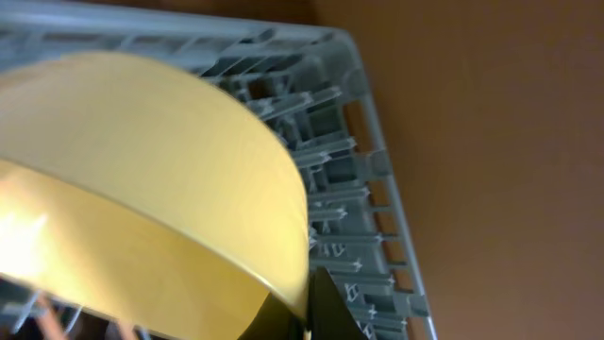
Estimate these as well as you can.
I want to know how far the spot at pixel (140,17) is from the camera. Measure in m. 0.155 meters.
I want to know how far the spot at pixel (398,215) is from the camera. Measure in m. 0.359 meters.
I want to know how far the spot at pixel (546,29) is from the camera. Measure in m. 0.362 meters.
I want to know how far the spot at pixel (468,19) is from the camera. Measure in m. 0.399 meters.
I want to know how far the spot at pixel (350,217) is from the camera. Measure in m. 0.375 meters.
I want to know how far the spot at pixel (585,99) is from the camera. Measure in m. 0.361 meters.
